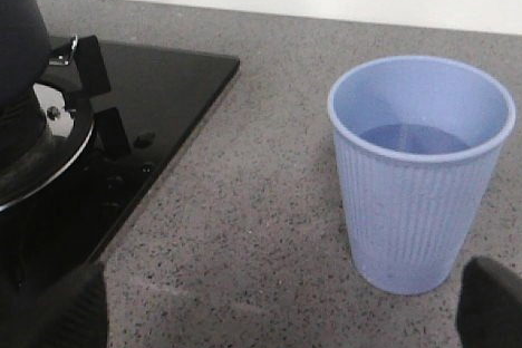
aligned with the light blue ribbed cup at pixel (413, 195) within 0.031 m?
No.
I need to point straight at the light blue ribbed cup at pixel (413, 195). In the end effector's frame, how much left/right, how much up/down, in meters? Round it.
Right: 0.05 m and down: 0.03 m.
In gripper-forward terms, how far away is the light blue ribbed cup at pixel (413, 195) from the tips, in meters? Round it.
0.11 m.
